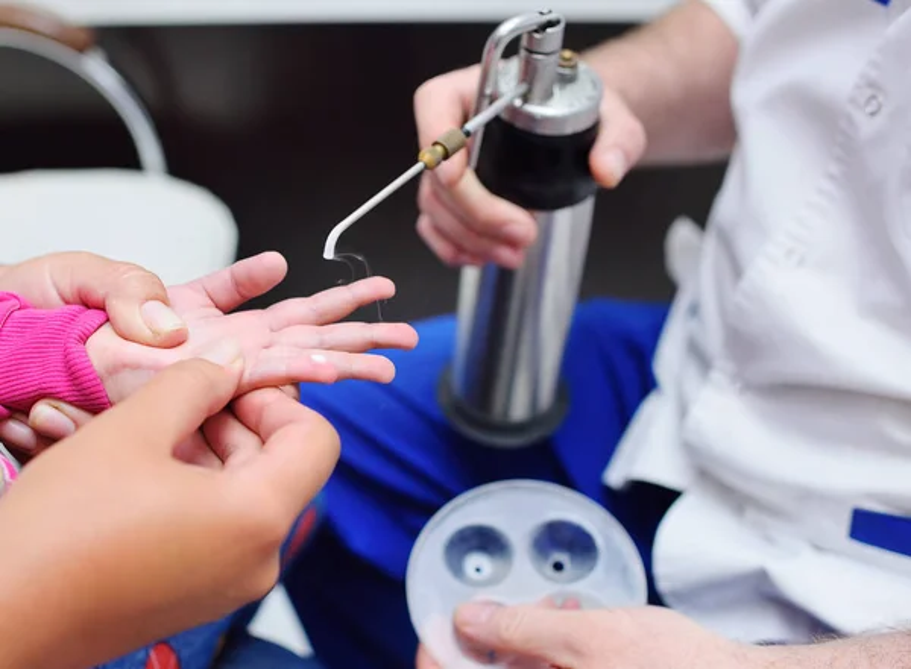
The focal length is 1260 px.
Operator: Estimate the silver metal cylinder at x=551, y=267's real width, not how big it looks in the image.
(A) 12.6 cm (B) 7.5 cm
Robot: B
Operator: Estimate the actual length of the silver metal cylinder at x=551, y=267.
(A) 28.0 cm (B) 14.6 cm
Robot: A
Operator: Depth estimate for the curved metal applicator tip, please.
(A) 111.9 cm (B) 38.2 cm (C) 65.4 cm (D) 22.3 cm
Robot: C
